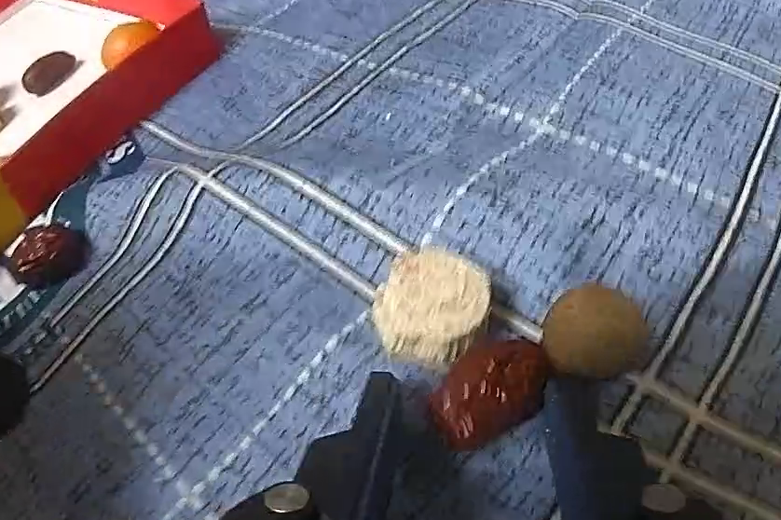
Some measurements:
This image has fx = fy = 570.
**Question:** how wide the brown ball is? [m] Number only.
**Answer:** 0.025

**Question:** What's the grasp width for the red date? [m] Number only.
**Answer:** 0.020

**Question:** The red date @ [489, 388] and the beige cake @ [431, 315]: distance? [m] Number only.
**Answer:** 0.021

**Question:** Next: overall length of the red date. [m] Number only.
**Answer:** 0.029

